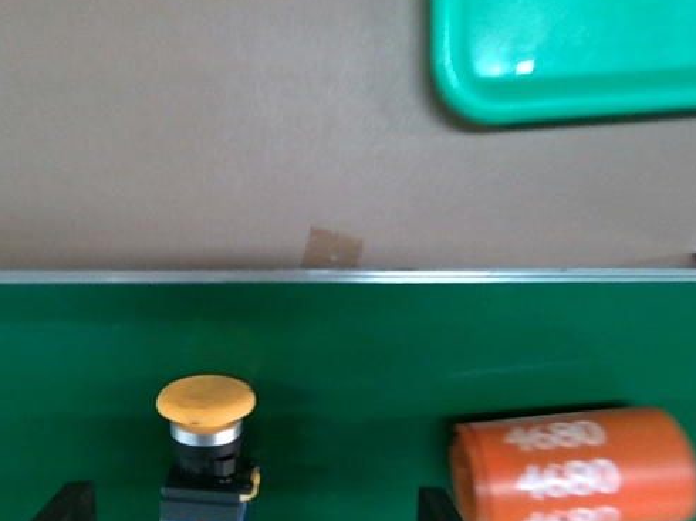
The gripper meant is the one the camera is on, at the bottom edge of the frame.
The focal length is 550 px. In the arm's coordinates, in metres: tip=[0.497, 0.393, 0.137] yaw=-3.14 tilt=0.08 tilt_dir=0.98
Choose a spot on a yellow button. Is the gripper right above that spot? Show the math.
Yellow button: at (206, 403)
Spot straight below the gripper: (277, 410)
Error right in the image ~ -0.026 m
Error up in the image ~ 0.010 m
Image right, in the arm's axes = (cos(yaw), sin(yaw)) = (cos(-3.14), sin(-3.14)) = (-1.000, -0.002)
Image up, in the arm's axes = (-sin(yaw), cos(yaw)) = (0.002, -1.000)
Move = error right * image right + error up * image up = -0.026 * (-1.000, -0.002) + 0.010 * (0.002, -1.000) = (0.026, -0.010) m
New position = tip + move = (0.497, 0.393) + (0.026, -0.010) = (0.523, 0.383) m
Distance to move = sqrt(0.026**2 + (-0.010)**2) = 0.028 m
Lined up (within 0.02 m)? 0.028 >= 0.02, so no
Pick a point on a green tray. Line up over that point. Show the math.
Green tray: at (544, 39)
Spot straight below the gripper: (277, 410)
Error right in the image ~ 0.128 m
Error up in the image ~ 0.165 m
Image right, in the arm's axes = (cos(yaw), sin(yaw)) = (cos(-3.14), sin(-3.14)) = (-1.000, -0.002)
Image up, in the arm's axes = (-sin(yaw), cos(yaw)) = (0.002, -1.000)
Move = error right * image right + error up * image up = 0.128 * (-1.000, -0.002) + 0.165 * (0.002, -1.000) = (-0.128, -0.165) m
New position = tip + move = (0.497, 0.393) + (-0.128, -0.165) = (0.369, 0.228) m
Distance to move = sqrt((-0.128)**2 + (-0.165)**2) = 0.209 m
Already lined up (within 0.02 m)? 0.209 >= 0.02, so no
